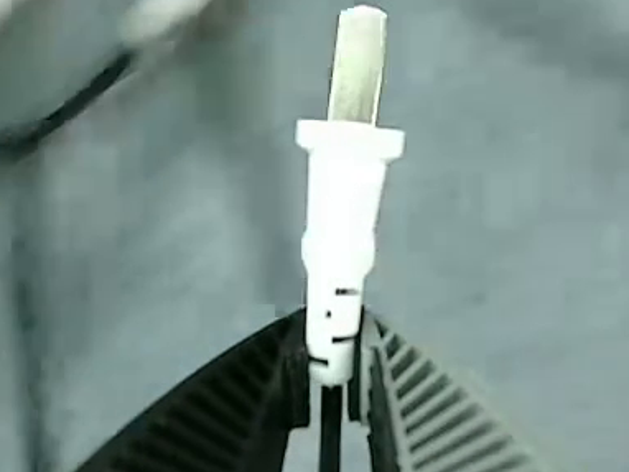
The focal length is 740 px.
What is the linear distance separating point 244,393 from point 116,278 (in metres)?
0.081

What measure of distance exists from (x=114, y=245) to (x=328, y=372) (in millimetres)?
76

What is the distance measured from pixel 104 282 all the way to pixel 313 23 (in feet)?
0.261

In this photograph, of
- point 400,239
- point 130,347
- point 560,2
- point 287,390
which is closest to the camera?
point 287,390

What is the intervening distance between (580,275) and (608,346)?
0.020m

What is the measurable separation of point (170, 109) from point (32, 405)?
90 mm

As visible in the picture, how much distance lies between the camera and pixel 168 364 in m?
0.188

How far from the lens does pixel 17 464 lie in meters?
0.207

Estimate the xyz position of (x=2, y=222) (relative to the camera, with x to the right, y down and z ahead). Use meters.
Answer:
(-0.073, -0.003, 0.178)

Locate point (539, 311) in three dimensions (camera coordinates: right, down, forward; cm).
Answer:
(5.2, 1.7, 16.8)

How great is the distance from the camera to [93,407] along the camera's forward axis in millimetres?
196

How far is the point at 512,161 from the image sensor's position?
155mm

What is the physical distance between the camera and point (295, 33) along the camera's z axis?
15.2 cm

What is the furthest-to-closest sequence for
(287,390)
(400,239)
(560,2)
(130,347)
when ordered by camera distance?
(130,347) → (400,239) → (560,2) → (287,390)

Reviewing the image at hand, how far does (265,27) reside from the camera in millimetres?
152

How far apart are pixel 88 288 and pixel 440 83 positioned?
0.097 m

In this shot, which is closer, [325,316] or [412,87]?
[325,316]

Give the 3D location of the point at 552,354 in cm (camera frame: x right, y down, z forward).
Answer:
(5.6, 2.8, 17.3)

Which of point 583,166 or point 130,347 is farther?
point 130,347

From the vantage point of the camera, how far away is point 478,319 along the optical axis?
0.171 metres

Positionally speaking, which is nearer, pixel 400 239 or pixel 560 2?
pixel 560 2

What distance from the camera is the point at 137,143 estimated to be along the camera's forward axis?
0.166 metres

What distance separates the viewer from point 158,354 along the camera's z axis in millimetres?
187
